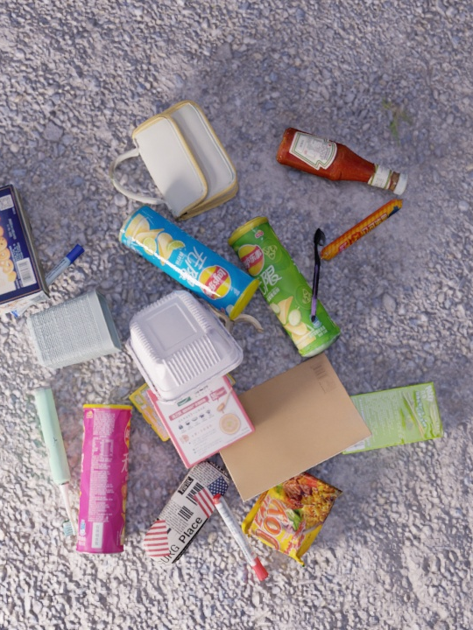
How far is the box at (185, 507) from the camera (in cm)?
117.9
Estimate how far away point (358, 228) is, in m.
1.242
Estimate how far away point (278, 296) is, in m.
1.175
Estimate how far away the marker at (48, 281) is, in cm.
122.8
